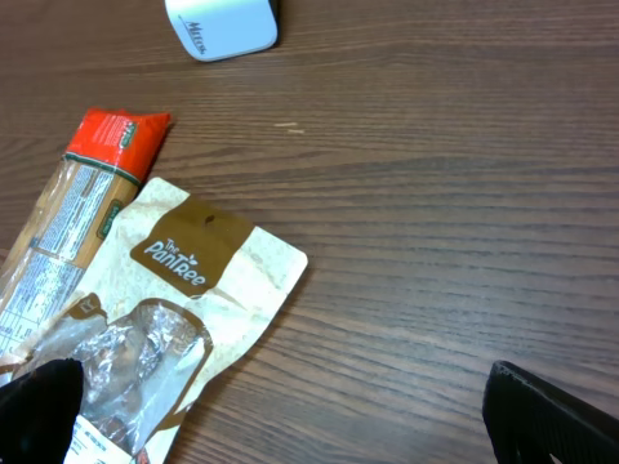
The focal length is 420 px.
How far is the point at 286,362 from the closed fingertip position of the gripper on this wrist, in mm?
178

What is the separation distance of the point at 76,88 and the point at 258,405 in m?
0.38

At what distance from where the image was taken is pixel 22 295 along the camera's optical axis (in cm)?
29.6

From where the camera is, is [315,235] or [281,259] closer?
[281,259]

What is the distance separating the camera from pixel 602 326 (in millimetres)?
232

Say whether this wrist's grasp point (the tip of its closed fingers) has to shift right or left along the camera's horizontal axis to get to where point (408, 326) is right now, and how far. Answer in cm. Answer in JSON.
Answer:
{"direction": "right", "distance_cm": 6.6}

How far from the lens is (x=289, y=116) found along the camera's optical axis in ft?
1.11

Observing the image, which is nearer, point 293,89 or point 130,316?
point 130,316

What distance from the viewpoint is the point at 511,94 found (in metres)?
0.30

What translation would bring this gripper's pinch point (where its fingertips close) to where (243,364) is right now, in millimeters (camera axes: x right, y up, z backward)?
(-37, -52, -178)

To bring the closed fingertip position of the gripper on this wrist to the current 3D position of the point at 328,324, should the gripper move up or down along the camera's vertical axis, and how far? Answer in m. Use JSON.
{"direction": "down", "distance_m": 0.024}

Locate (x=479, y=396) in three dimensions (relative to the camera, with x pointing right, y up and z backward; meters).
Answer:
(0.092, -0.090, -0.234)

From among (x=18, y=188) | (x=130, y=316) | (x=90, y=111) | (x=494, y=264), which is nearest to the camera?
(x=494, y=264)

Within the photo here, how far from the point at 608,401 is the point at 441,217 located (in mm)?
128

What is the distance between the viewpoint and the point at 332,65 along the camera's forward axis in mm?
349

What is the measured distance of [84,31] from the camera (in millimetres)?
467

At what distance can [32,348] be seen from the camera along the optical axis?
285 millimetres

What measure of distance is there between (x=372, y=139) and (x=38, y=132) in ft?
1.16

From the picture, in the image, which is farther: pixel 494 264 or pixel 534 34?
pixel 534 34

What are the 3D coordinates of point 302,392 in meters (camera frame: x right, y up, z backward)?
(-0.005, -0.098, -0.257)

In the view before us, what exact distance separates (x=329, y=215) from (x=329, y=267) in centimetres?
3.8

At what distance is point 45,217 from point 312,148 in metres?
0.22

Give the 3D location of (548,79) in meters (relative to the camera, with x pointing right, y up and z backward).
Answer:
(0.162, 0.104, -0.294)

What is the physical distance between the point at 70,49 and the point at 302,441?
0.48 meters

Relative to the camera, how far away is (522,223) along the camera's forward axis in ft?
0.86

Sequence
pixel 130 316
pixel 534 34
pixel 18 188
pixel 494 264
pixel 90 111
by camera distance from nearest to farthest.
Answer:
pixel 494 264, pixel 130 316, pixel 534 34, pixel 90 111, pixel 18 188

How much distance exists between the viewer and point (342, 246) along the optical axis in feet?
0.94
